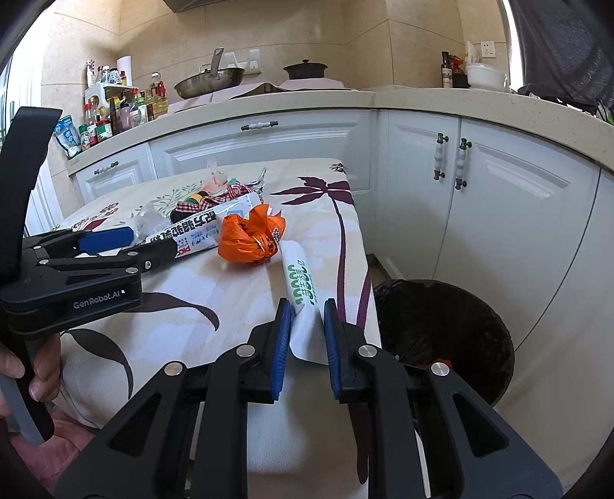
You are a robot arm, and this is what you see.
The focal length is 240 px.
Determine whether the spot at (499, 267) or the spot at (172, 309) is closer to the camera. The spot at (172, 309) is nearer.
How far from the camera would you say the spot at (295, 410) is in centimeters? Its depth is about 8.5 centimetres.
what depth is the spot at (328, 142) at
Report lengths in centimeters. Approximately 75.5 centimetres.
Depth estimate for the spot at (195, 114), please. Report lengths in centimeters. That's 59.7 centimetres.
